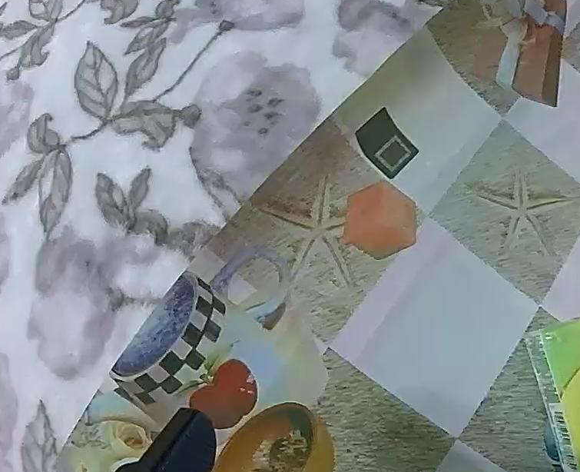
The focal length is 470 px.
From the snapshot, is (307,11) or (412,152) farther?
(307,11)

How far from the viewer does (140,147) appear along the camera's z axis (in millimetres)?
217

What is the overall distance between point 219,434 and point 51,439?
8.3 centimetres

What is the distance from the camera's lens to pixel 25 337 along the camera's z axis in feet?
0.624

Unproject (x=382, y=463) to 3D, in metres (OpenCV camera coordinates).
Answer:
(0.032, 0.086, 0.162)

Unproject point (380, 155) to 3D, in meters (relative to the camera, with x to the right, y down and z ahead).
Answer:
(0.037, -0.034, 0.192)

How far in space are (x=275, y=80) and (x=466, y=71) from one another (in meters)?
0.093

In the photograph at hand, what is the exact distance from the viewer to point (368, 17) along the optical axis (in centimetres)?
23.7

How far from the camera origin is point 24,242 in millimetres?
206

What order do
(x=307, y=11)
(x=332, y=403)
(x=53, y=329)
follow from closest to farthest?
1. (x=332, y=403)
2. (x=53, y=329)
3. (x=307, y=11)

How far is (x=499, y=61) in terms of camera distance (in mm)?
213

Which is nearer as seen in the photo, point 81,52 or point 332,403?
point 332,403

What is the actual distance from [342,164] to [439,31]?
0.083 meters

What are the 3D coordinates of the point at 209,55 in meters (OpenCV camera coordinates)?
(-0.046, -0.093, 0.233)

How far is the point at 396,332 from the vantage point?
0.177 metres

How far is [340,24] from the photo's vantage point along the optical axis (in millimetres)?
236

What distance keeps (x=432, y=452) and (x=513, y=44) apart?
20.7cm

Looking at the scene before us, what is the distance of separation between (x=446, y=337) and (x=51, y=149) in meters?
0.211

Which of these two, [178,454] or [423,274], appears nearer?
[178,454]

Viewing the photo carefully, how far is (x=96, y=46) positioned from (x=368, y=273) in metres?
0.202

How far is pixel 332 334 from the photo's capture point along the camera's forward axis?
0.576 ft

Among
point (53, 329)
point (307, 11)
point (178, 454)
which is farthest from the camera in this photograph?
point (307, 11)

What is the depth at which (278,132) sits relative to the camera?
0.703 ft
